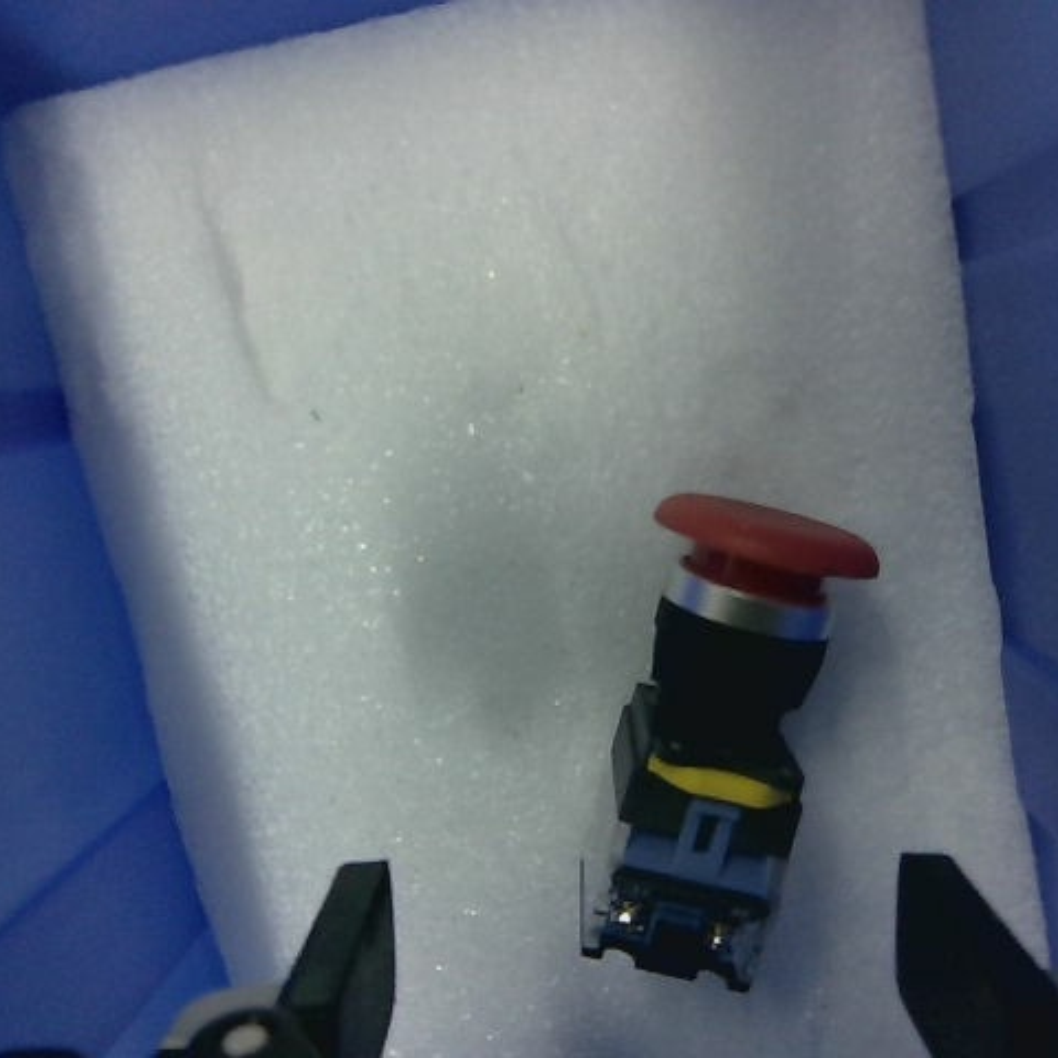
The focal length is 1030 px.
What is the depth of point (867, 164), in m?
0.191
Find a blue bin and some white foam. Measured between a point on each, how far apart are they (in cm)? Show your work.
Blue bin: at (23, 913), depth ≈ 17.2 cm
White foam: at (435, 287), depth ≈ 20.1 cm
Difference in the image plane ≈ 13.0 cm
Depth difference = 20.1 − 17.2 = 2.9 cm
Total distance = √(difference in the image plane² + depth difference²) = √(13.0² + 2.9²) = 13.3 cm
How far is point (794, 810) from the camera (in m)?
0.170
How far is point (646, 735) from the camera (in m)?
0.178
